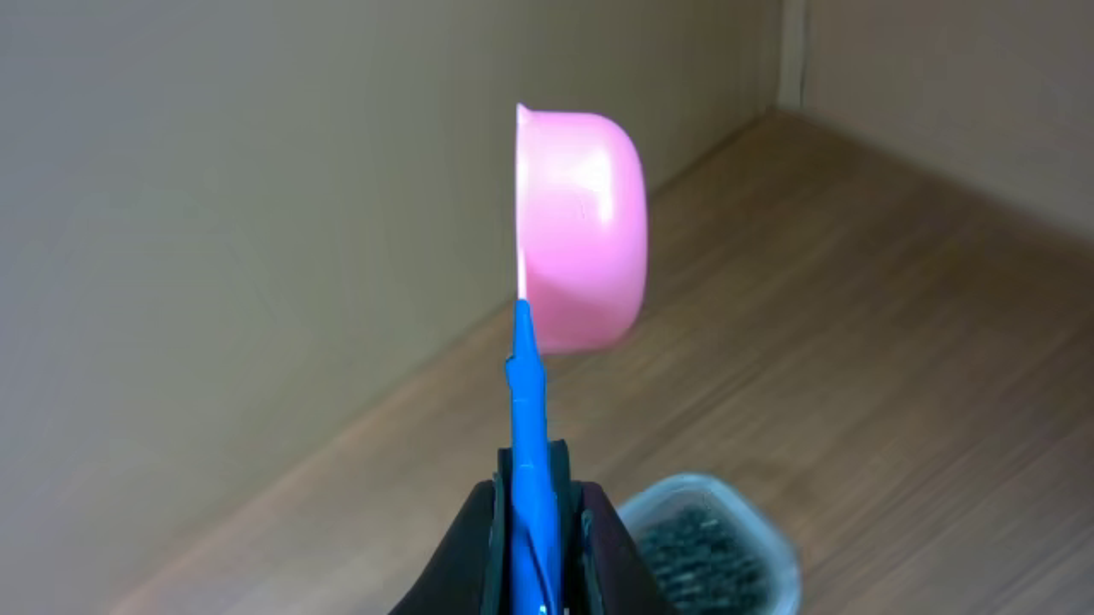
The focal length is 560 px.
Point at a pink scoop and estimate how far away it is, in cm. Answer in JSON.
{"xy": [578, 168], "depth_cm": 13.7}
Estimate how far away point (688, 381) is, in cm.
52.6
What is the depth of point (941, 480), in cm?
41.7
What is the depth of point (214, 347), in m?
0.476
